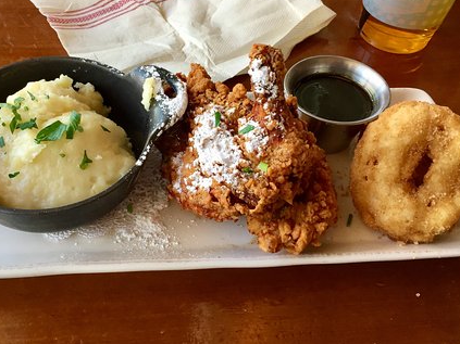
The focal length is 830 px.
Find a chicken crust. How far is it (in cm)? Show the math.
Location: (251, 157)
Edges: (193, 64), (310, 244)
Apparent span = √((310 - 193)² + (244 - 64)²) = 215 px
Physical span ≈ 12.4 cm
Distance = focal length · physical span / apparent span = 830 · 12.4 / 215 = 47.9 cm
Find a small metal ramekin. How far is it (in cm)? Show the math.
Location: (350, 72)
Edges: (321, 55), (353, 137)
Apparent span = √((353 - 321)² + (137 - 55)²) = 88 px
Physical span ≈ 5.9 cm
Distance = focal length · physical span / apparent span = 830 · 5.9 / 88 = 55.6 cm
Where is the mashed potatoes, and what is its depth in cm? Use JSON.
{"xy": [47, 149], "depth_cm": 47.2}
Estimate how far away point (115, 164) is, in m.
0.480
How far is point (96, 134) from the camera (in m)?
0.486
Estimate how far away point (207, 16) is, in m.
0.683
